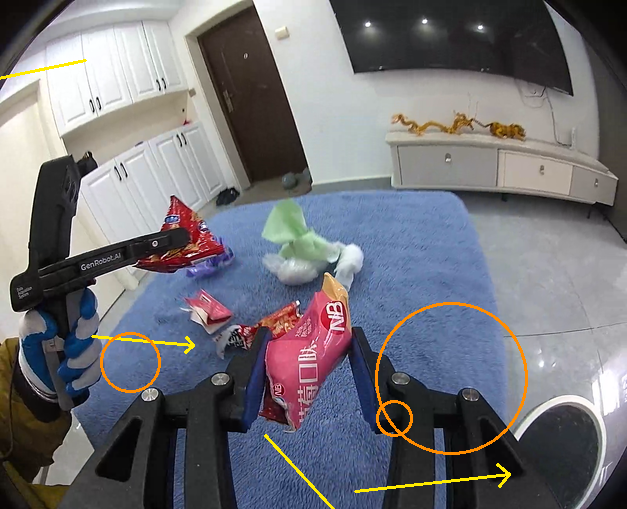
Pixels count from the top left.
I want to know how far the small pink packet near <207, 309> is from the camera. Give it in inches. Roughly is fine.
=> approximately 11 in
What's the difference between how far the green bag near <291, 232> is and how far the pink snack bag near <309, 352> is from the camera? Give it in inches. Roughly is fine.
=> approximately 7 in
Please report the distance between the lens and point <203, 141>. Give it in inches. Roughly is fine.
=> approximately 79 in
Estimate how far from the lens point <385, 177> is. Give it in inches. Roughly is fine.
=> approximately 59 in
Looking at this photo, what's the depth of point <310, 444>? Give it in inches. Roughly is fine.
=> approximately 6 in
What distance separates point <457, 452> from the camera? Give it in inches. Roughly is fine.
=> approximately 2 in
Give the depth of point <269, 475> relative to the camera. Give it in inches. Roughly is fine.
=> approximately 5 in
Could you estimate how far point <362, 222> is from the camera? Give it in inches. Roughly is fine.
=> approximately 15 in
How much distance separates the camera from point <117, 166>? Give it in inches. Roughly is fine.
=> approximately 49 in
